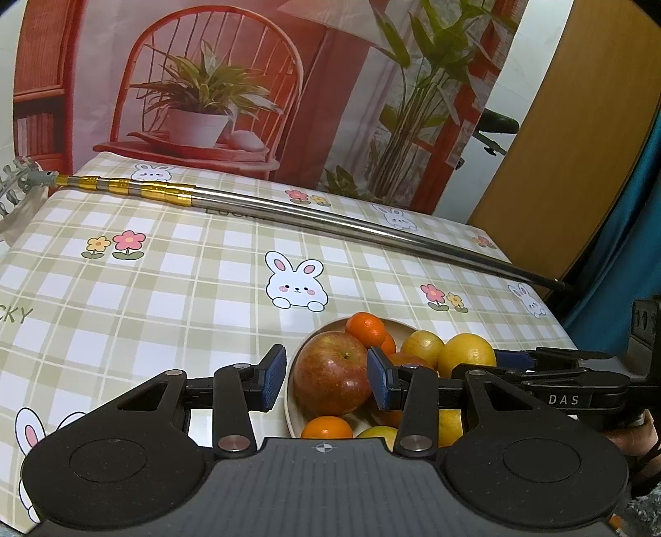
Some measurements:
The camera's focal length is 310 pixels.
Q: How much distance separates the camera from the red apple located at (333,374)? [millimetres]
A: About 206 millimetres from the camera.
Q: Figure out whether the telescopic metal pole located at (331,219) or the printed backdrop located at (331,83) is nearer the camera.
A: Pretty sure it's the telescopic metal pole.
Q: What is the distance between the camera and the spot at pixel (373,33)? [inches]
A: About 20.7 inches.
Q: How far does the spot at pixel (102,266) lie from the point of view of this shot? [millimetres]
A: The spot at pixel (102,266) sits about 267 millimetres away.
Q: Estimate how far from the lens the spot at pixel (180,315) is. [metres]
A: I'd say 0.266 metres.
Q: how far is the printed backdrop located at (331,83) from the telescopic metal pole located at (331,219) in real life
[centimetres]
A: Close to 39.1 centimetres.
